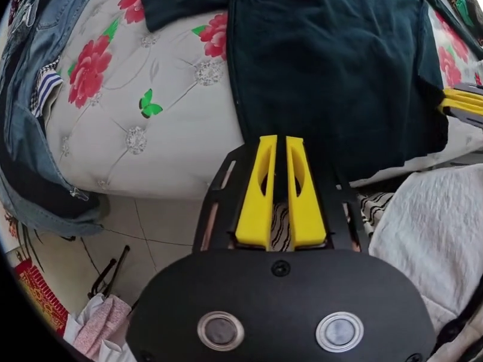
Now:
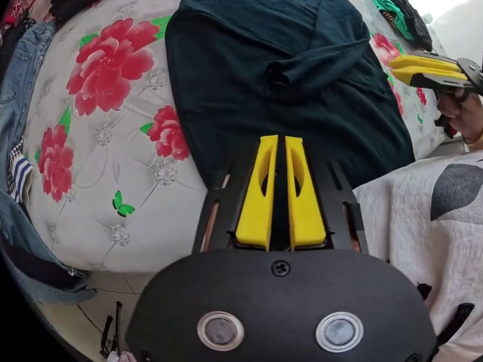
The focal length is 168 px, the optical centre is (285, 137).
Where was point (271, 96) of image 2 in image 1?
[337, 22]
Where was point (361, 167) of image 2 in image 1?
[420, 124]
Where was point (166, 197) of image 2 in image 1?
[203, 99]
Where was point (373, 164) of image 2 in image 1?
[432, 126]
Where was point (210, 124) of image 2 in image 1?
[270, 32]
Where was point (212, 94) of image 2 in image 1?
[275, 7]
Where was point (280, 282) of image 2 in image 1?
on the gripper
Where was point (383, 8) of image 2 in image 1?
out of view
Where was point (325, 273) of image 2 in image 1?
on the gripper
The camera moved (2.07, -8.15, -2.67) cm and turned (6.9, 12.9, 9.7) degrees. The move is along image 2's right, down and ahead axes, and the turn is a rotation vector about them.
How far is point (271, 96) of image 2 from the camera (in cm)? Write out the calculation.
In image 1: (337, 22)
Lens distortion: too large to triangulate
Depth by eye ≈ 25.7 cm
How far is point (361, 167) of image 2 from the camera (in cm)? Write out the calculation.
In image 1: (420, 124)
Lens distortion: too large to triangulate
Depth by eye ≈ 29.9 cm
